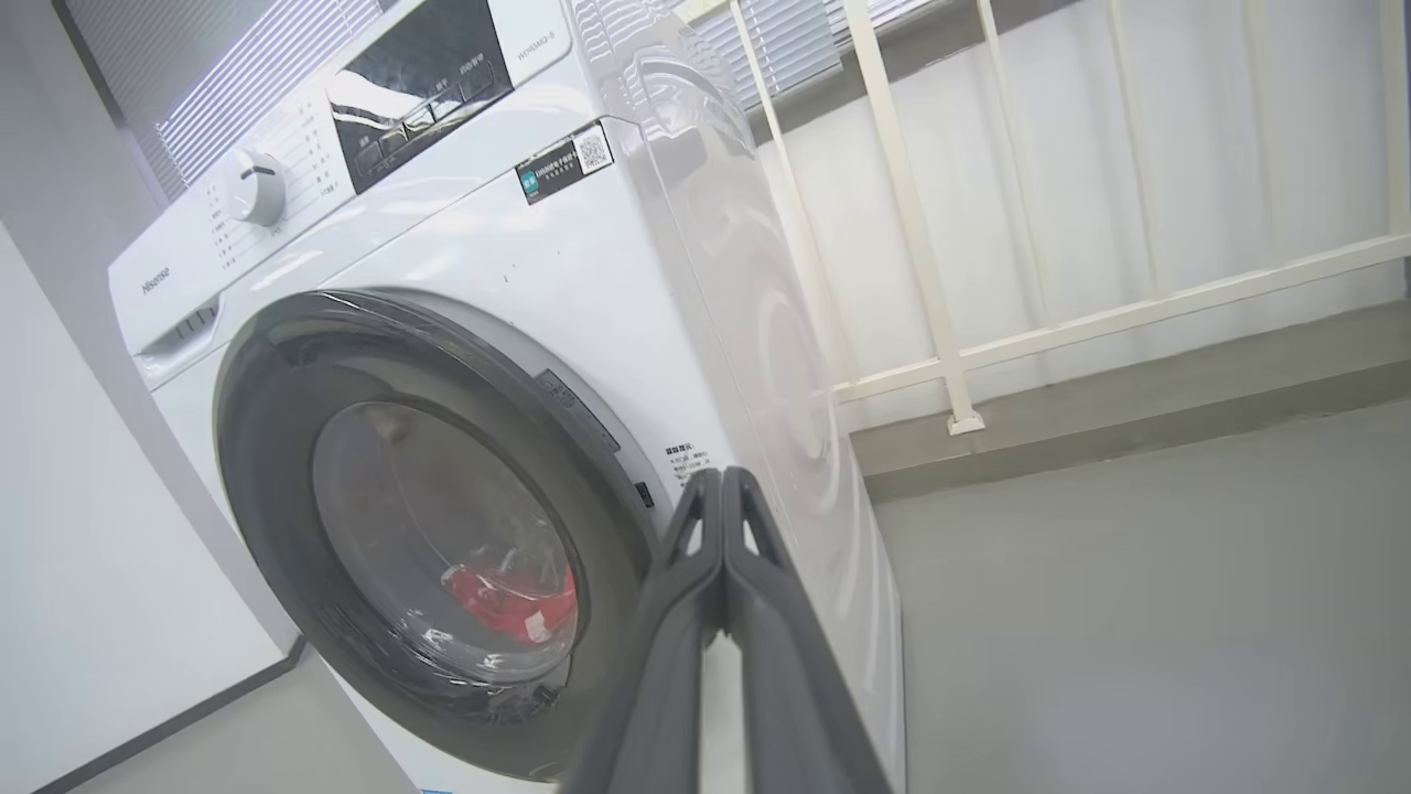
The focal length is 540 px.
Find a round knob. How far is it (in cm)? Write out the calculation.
Position in the image: (251, 169)
Opposite edges: (254, 151), (254, 223)
Apparent size = 223 - 151 = 72 px
Actual size ~ 4.8 cm
Distance = focal length * actual size / apparent size = 540 * 4.8 / 72 = 36.0 cm
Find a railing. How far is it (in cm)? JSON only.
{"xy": [1285, 271], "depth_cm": 95.7}
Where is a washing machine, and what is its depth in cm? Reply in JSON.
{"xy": [458, 301], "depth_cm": 37.2}
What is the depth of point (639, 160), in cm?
32.6
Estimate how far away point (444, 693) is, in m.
0.555
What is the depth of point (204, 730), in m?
1.477
